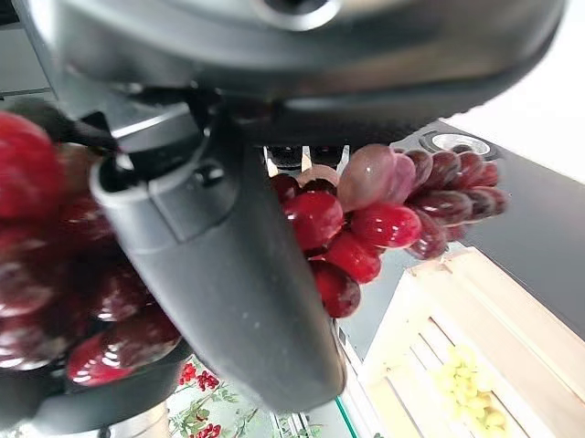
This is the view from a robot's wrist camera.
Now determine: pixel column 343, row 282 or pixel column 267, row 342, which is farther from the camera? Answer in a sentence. When pixel column 343, row 282 and pixel column 267, row 342 are compared by camera distance, the farther is pixel column 343, row 282.
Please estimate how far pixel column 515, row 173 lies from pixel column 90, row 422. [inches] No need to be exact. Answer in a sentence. In the real scene, pixel column 515, row 173 and pixel column 90, row 422 are separated by 30 in, point to point.
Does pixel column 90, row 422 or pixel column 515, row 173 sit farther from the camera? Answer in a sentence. Comparing pixel column 515, row 173 and pixel column 90, row 422, the more distant object is pixel column 515, row 173.
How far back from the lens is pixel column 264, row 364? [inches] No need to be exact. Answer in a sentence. Relative to the camera, pixel column 264, row 364 sits at a depth of 3 in.
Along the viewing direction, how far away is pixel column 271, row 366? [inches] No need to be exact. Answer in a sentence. From where the picture was taken, pixel column 271, row 366 is about 3 in away.
